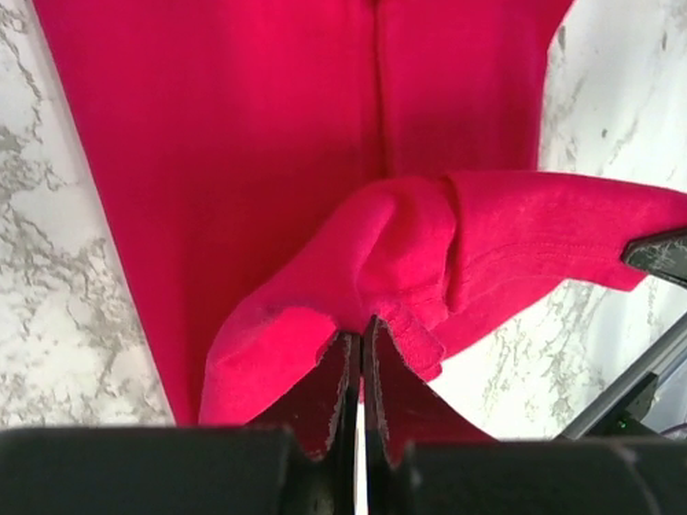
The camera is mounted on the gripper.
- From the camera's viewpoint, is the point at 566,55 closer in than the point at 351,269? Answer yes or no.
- no
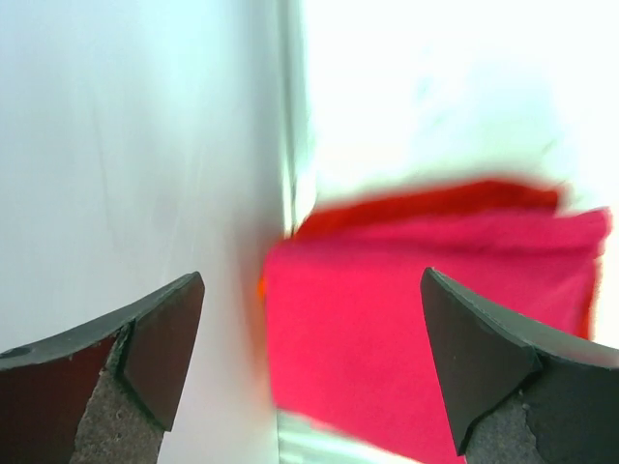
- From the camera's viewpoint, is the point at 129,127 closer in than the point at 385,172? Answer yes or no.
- yes
